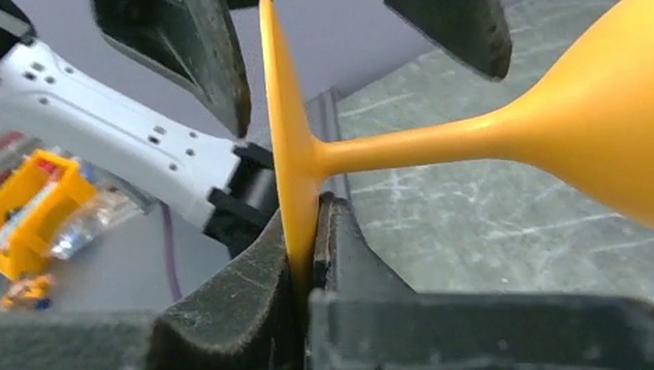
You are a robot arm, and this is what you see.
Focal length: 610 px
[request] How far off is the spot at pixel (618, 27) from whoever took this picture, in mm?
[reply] 128 millimetres
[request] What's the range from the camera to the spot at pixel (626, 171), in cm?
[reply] 12.4 centimetres
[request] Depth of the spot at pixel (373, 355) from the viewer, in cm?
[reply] 3.4 centimetres
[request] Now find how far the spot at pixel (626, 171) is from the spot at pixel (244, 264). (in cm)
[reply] 8.1 centimetres
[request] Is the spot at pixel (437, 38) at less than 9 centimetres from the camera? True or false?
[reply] false
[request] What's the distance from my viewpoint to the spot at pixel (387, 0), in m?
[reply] 0.211 metres
